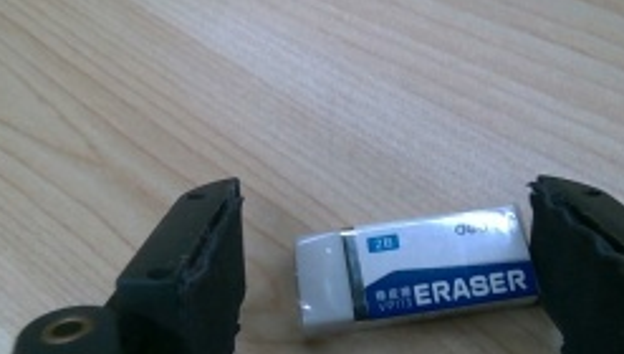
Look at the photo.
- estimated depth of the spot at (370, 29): 0.135m
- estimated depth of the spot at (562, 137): 0.118m
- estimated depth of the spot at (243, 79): 0.132m
